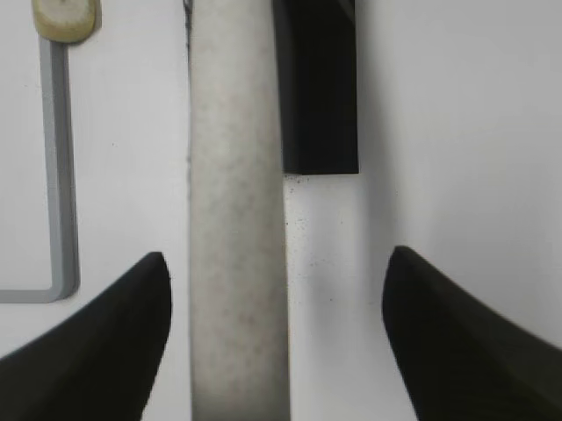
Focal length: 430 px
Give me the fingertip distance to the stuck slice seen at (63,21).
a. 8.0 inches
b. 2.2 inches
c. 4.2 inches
a

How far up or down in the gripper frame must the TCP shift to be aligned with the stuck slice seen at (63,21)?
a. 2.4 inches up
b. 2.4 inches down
a

